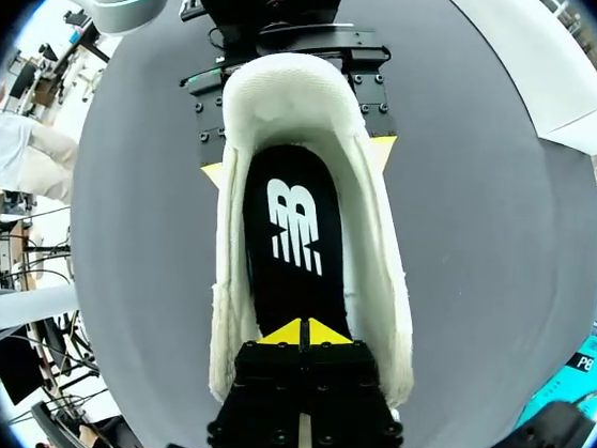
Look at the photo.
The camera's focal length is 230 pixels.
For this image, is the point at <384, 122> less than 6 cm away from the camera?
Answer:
No.
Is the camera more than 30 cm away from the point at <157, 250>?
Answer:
No.
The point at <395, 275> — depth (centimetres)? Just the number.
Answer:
7.6
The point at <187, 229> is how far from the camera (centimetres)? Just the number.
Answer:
18.2
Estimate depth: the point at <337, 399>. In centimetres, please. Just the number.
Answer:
5.6
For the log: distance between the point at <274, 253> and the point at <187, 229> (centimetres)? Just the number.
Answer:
10.4
